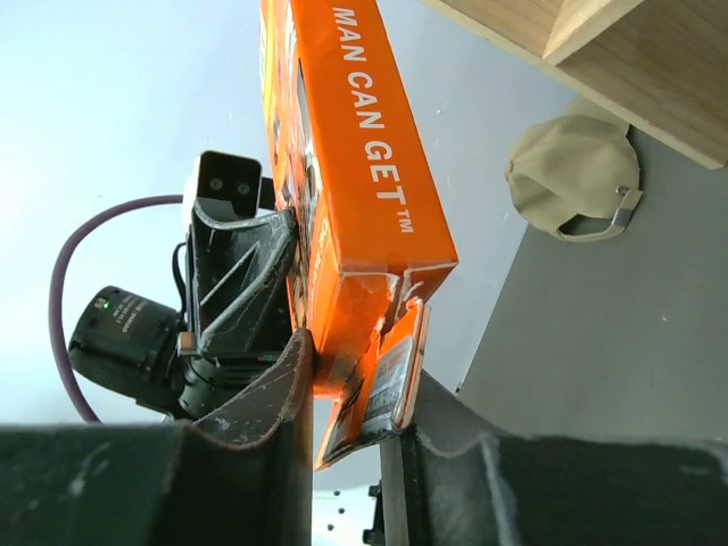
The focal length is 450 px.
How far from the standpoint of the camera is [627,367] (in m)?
0.43

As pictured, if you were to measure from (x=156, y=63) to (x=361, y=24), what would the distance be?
0.69 meters

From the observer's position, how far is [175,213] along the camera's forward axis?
2.344 ft

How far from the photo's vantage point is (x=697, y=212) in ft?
1.40

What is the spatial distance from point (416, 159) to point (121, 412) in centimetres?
77.8

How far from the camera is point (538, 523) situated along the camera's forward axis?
0.03m

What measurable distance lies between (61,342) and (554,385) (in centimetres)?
48.9

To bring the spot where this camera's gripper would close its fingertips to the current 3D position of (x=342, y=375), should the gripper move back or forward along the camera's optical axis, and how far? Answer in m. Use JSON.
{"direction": "back", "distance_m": 0.022}

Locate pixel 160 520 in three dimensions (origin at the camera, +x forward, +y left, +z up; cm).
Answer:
(3.4, 1.6, -1.9)

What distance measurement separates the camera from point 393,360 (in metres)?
0.09

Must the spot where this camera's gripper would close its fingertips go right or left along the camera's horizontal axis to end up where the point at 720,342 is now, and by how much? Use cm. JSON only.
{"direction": "right", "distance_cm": 29.5}

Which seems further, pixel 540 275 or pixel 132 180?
pixel 132 180

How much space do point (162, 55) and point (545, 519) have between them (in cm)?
81.5

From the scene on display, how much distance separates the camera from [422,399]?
0.09 metres

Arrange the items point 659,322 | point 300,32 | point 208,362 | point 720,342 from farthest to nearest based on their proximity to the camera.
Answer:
point 659,322 > point 720,342 > point 208,362 > point 300,32

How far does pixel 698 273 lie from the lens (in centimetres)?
40.2

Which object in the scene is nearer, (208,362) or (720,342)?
(208,362)

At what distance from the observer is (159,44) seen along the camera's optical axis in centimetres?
68.4

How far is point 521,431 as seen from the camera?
0.54 meters

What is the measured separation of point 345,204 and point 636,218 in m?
0.52

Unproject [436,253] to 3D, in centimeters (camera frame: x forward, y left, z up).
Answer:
(9.3, -1.5, 0.5)

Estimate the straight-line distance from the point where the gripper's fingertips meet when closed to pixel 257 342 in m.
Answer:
0.09

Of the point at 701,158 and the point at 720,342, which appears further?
the point at 701,158

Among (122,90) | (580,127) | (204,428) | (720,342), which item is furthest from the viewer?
(122,90)

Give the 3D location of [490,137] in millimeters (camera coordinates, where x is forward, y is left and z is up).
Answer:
(787, -225, 247)

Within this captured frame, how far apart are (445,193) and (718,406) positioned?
523 millimetres

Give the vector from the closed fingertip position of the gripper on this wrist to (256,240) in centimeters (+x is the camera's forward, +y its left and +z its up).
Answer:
(4.8, 4.4, 3.6)
